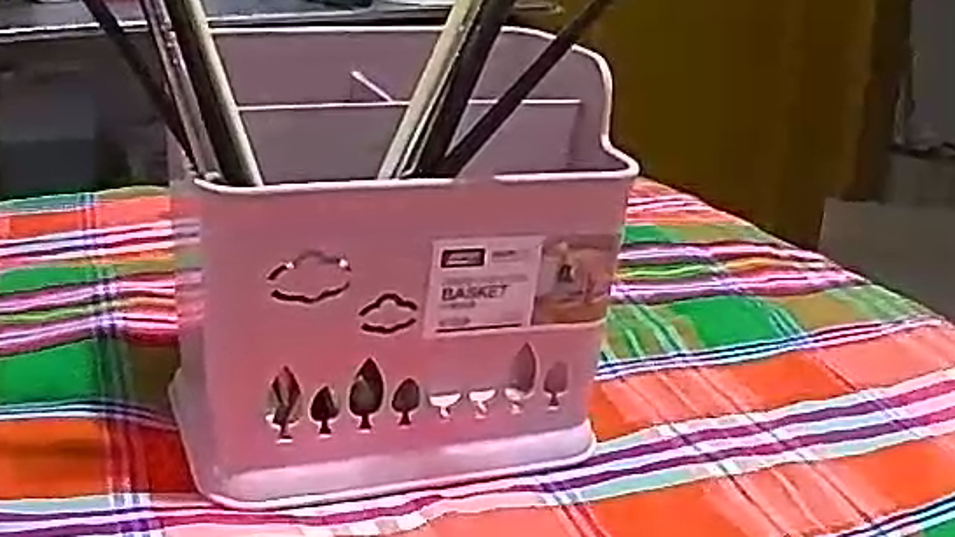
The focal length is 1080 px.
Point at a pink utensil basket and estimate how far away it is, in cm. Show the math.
Position in the image: (373, 336)
Edge pixels: (181, 264), (613, 271)
Size in pixels = sqrt((613 - 181)^2 + (271 - 264)^2) = 432 px
Real size: about 14.4 cm
Distance = focal length * real size / size in pixels = 1080 * 14.4 / 432 = 36.0 cm
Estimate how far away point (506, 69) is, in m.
0.41
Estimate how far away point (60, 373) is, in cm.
41.0
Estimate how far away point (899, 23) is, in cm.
322.0
